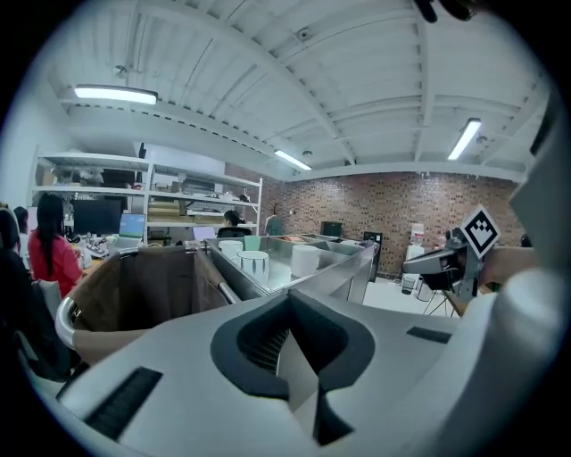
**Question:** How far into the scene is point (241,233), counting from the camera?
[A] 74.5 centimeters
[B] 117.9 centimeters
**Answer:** [B]

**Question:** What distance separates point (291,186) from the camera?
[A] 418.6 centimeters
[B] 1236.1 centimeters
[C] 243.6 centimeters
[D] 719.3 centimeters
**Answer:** [A]

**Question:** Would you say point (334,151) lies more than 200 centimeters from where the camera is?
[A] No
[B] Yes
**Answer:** [B]

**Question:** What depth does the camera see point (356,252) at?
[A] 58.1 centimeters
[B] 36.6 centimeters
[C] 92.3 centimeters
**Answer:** [A]

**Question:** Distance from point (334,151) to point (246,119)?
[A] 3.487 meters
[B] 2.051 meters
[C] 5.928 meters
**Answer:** [B]

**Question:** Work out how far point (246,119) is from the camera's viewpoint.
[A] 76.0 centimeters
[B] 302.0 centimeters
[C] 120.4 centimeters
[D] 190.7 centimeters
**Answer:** [D]

